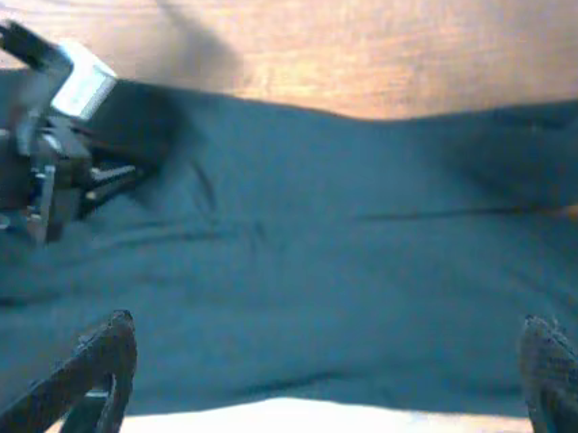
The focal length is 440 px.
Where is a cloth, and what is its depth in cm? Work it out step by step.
Position in the image: (337, 252)
Edges: (300, 396), (302, 110)
Apparent size = √((302 - 300)² + (396 - 110)²) = 286 px
Physical size ≈ 23.5 cm
Distance = focal length · physical size / apparent size = 440 · 23.5 / 286 = 36.2 cm
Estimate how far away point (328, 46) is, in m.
0.42
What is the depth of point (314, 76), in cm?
40.9
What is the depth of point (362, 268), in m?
0.34
